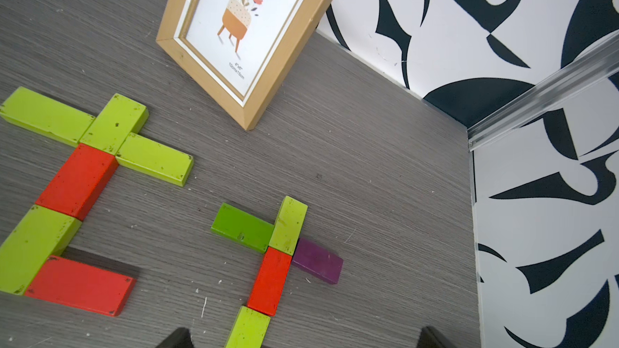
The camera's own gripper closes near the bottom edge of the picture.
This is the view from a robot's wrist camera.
[request] my fingertips and the red block at pixel column 68, row 283: how far apart? A rough figure will do.
[reply] That's about 21cm.
[request] How big is the sideways gap from the hand to the lime green rectangular block at pixel column 122, row 118, and which way? A rough figure will do.
[reply] Roughly 19cm left.
[request] Relative to my gripper, is the purple block at pixel column 323, row 264 on the left or the right?
[reply] Should be right.
[request] From the fingertips, how far forward (along the gripper axis) is the purple block at pixel column 323, row 264? A rough figure will do.
[reply] The purple block at pixel column 323, row 264: 15cm.
[request] remaining end effector advance to the lime green rectangular block at pixel column 122, row 118? A rough figure will do.
[reply] Something like 18cm.
[request] In the gripper frame, how far must I translate up or down so I'm aligned with the lime green rectangular block at pixel column 122, row 118? A rough figure will do.
[reply] Nudge it 6cm up.
